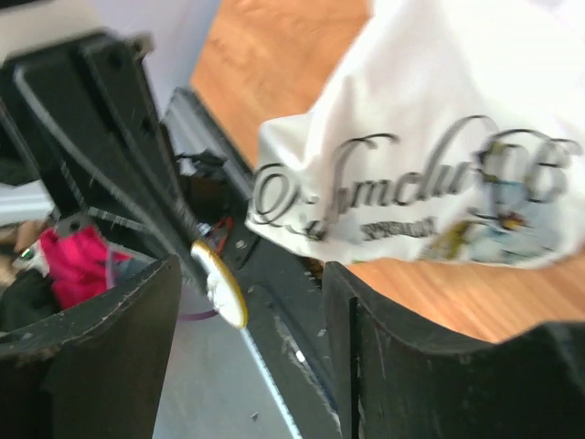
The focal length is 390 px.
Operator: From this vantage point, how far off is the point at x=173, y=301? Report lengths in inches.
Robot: I'd say 5.5 inches.
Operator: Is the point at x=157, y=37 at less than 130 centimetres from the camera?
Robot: Yes
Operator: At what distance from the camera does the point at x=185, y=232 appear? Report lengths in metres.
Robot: That's 0.179 metres.
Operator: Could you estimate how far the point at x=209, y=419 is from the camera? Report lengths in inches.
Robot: Roughly 19.8 inches.
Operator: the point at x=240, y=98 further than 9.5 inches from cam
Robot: Yes
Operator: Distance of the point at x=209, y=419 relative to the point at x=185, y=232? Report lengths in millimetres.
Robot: Somewhere around 415 millimetres.
